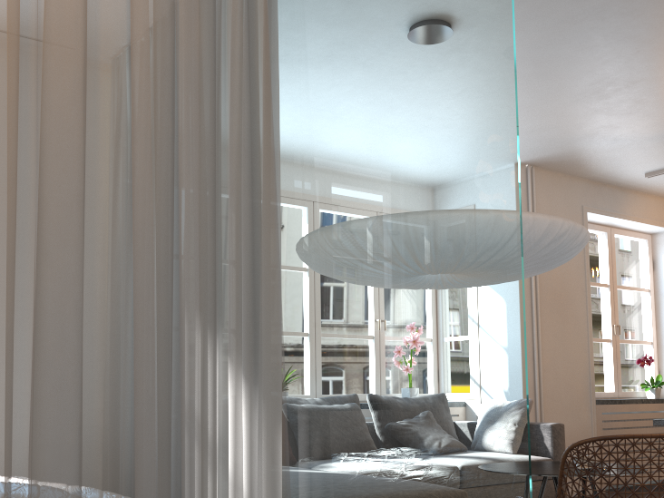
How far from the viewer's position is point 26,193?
1503 mm

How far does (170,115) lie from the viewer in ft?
5.31

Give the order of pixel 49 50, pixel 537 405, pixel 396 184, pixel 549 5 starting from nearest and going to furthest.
1. pixel 49 50
2. pixel 396 184
3. pixel 549 5
4. pixel 537 405

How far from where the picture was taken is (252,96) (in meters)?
1.82

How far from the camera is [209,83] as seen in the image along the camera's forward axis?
5.57 feet

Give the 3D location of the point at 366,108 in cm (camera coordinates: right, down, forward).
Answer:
(12, -49, 288)

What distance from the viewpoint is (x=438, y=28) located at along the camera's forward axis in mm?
2634

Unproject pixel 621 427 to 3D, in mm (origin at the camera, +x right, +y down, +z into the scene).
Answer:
(2642, 1631, 7306)

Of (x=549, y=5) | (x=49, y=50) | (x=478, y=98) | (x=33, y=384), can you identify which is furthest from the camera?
(x=549, y=5)

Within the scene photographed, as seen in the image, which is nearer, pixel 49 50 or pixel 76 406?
pixel 76 406

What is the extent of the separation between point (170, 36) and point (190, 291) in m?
0.52

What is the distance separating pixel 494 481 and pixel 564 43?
309 cm

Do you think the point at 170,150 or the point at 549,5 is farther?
the point at 549,5

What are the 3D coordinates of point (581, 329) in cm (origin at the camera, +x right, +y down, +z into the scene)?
(219, 71, 709)

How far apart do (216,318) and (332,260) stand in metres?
1.35

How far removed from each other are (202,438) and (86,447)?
8.7 inches

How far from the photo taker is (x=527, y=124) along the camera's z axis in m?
5.93

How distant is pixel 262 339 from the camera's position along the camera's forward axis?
173 centimetres

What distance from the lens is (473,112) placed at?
2.47 meters

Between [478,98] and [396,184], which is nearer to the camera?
[478,98]

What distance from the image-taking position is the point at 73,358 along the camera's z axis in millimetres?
1410

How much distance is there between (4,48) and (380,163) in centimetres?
154

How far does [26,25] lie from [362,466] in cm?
177
